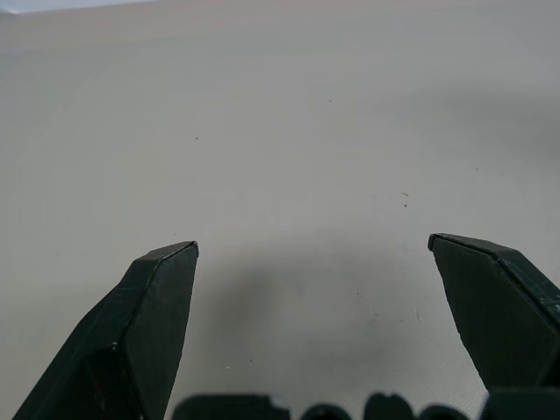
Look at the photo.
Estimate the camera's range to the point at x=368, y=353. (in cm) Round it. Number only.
14

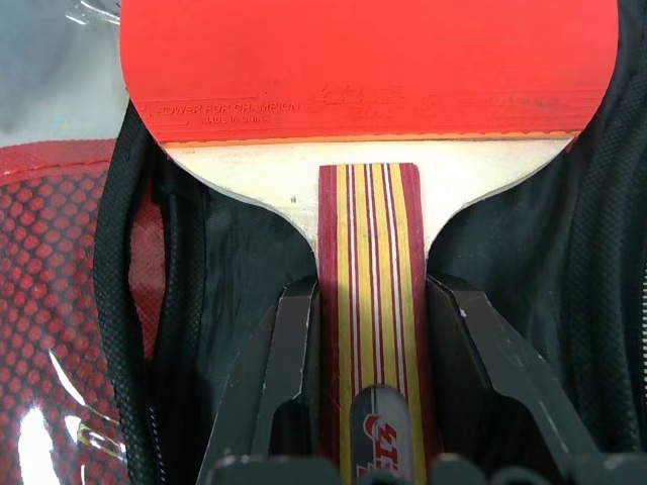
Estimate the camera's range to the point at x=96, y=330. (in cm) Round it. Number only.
11

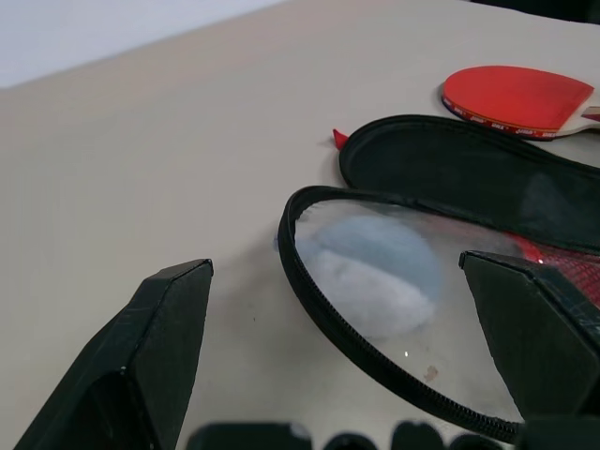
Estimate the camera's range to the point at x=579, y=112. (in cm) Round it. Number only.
36

